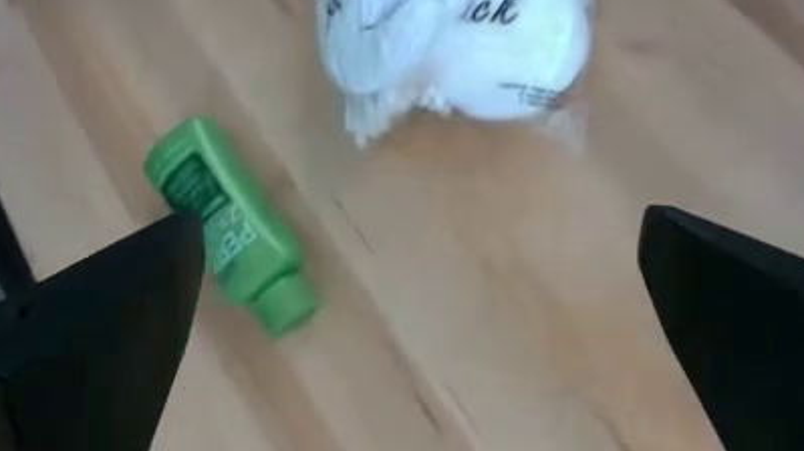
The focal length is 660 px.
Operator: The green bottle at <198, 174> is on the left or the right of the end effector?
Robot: Left
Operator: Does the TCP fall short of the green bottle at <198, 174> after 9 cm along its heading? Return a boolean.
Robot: True
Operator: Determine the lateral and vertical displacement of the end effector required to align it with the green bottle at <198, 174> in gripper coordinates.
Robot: 8.5 cm left, then 5.7 cm down
